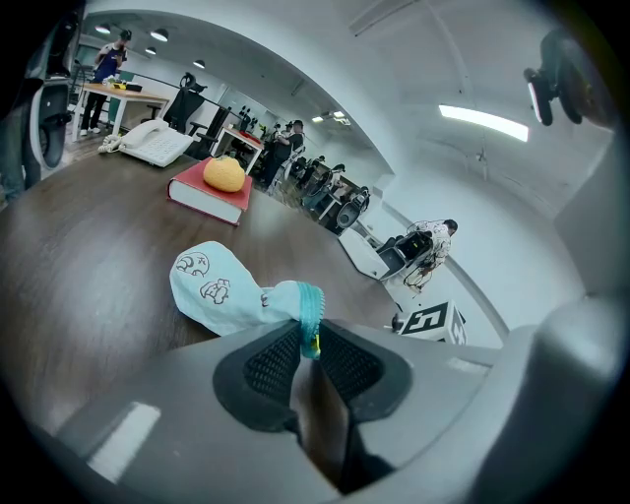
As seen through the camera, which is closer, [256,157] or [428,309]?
[428,309]

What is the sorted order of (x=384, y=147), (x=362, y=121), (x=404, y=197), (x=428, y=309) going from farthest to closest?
(x=404, y=197) > (x=384, y=147) > (x=362, y=121) > (x=428, y=309)

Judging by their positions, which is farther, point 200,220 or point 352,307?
point 352,307

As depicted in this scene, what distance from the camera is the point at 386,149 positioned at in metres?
2.592

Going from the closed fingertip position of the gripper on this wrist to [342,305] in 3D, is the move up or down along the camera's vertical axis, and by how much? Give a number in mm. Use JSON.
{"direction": "down", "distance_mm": 94}

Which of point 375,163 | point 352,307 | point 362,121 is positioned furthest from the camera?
point 375,163

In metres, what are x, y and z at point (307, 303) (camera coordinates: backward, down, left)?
(-0.102, 0.039, 0.003)

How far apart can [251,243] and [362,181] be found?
414.8 centimetres

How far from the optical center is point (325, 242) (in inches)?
25.18

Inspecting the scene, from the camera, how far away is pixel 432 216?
7.774 feet

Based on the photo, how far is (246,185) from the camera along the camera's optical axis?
0.412m

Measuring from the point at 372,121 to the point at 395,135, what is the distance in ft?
2.120

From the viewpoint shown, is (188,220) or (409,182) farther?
(409,182)

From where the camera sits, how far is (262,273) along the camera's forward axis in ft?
0.916

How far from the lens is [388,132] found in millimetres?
2354

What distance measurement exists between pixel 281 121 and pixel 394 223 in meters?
4.843

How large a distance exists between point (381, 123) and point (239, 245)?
3450 millimetres

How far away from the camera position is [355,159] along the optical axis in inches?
157.93

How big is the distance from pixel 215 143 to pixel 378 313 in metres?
3.036

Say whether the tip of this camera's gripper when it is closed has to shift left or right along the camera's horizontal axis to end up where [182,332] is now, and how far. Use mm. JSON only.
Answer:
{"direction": "left", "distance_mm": 154}

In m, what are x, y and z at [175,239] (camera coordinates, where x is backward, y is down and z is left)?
(-0.196, -0.016, 0.226)

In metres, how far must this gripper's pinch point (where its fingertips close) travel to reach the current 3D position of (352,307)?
0.326

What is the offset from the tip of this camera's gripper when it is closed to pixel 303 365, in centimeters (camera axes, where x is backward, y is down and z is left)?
(-7.6, 11.9, 2.0)

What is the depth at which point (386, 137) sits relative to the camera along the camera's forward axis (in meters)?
2.422

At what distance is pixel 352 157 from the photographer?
410.0 centimetres

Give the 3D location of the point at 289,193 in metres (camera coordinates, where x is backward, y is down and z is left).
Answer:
(-4.065, -1.600, 0.621)

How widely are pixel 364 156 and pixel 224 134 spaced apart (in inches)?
143.05
